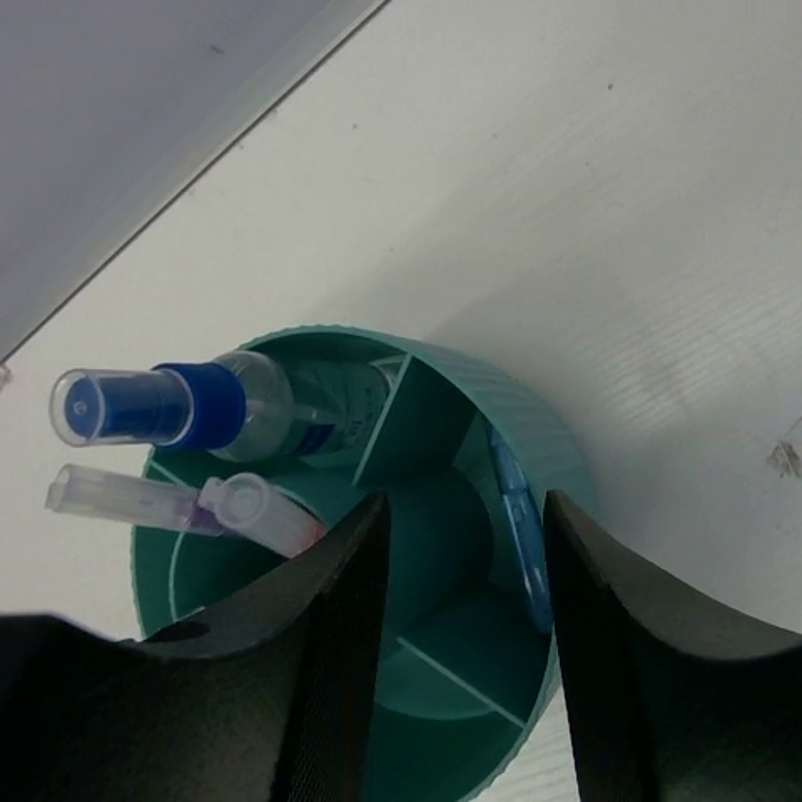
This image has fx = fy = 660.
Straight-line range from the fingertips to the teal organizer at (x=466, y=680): 6cm.
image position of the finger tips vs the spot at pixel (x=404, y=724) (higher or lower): Higher.
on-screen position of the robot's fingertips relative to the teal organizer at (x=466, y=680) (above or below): Above.
